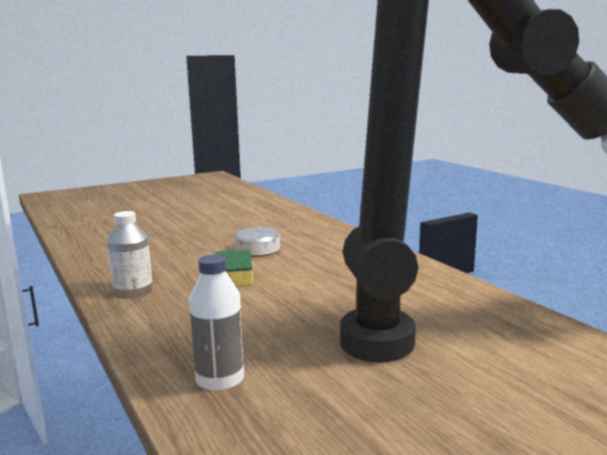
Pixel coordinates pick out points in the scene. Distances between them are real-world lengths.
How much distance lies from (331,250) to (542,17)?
0.59 m

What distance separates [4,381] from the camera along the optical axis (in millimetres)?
2268

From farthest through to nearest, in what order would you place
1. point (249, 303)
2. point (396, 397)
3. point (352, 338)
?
point (249, 303)
point (352, 338)
point (396, 397)

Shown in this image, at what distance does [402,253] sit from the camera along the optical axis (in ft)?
2.24

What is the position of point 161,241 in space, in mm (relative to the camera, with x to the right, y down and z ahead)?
(-286, 28, 1202)

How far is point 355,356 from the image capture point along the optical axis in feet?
2.37

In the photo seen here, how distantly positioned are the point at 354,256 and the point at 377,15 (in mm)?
276

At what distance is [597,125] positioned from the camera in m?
0.71

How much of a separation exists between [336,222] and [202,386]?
693 millimetres

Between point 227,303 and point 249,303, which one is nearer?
point 227,303

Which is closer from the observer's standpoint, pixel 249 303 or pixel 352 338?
pixel 352 338

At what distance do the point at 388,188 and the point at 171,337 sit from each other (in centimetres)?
35.7

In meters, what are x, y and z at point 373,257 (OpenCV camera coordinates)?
(0.081, 0.035, 0.678)

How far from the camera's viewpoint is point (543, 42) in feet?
2.18

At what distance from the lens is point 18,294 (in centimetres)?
184.1

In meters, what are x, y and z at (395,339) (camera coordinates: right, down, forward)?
(0.111, 0.136, 0.705)

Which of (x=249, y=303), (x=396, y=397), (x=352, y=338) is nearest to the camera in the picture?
(x=396, y=397)

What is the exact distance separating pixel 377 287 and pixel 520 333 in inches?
9.23

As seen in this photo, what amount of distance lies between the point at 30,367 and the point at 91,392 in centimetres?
43.0

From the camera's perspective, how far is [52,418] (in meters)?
2.14

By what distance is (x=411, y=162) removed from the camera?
67.9 centimetres

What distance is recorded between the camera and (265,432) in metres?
0.59
